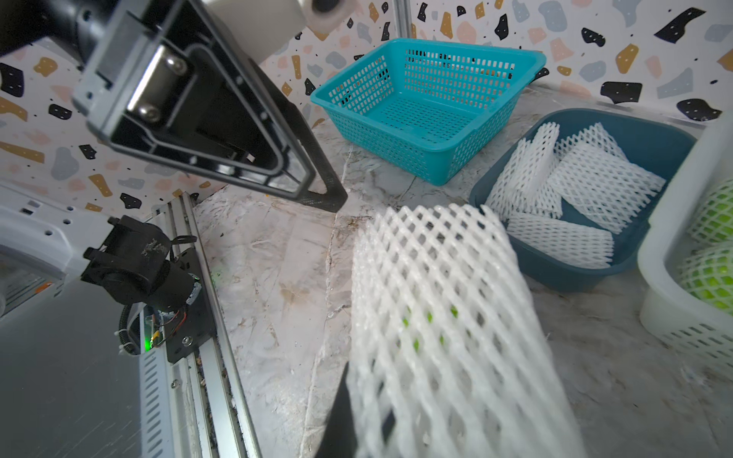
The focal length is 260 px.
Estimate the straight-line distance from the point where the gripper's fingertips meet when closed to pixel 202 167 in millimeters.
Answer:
100

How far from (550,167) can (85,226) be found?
22.85 inches

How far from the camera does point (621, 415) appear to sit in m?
0.224

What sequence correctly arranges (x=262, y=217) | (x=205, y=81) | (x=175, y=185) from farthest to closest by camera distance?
1. (x=175, y=185)
2. (x=262, y=217)
3. (x=205, y=81)

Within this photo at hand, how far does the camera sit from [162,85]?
98 mm

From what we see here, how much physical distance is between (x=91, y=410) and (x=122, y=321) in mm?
115

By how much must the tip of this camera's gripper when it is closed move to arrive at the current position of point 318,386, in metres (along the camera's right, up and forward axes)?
(-0.051, -0.124, 0.208)

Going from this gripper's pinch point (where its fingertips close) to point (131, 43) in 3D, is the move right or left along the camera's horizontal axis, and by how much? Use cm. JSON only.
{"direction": "left", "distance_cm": 8.5}

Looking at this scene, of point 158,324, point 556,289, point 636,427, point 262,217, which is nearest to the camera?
point 636,427

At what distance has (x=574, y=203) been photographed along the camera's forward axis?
12.46 inches

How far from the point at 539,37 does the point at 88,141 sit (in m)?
0.911

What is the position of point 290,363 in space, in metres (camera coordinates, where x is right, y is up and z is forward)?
(-0.090, -0.162, 0.327)

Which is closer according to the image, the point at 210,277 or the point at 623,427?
the point at 623,427

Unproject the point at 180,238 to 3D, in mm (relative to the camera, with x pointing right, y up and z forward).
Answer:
(-345, -20, 489)

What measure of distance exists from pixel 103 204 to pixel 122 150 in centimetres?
67.8

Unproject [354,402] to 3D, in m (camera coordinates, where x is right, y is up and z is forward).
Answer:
(-0.002, -0.045, 0.070)

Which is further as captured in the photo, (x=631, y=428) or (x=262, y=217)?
(x=262, y=217)

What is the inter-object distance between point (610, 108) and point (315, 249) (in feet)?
1.803

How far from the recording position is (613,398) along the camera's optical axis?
0.759 ft

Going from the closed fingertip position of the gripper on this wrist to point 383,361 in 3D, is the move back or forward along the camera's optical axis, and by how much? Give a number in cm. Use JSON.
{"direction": "back", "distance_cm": 2.5}

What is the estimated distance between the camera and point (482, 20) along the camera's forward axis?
57.3 centimetres

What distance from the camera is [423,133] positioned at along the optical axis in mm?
526

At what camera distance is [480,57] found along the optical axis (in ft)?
1.529

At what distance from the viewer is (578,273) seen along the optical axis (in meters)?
0.242

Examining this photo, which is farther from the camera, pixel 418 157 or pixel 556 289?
pixel 418 157

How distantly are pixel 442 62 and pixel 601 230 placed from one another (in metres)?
0.412

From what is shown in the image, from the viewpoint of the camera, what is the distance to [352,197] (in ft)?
1.557
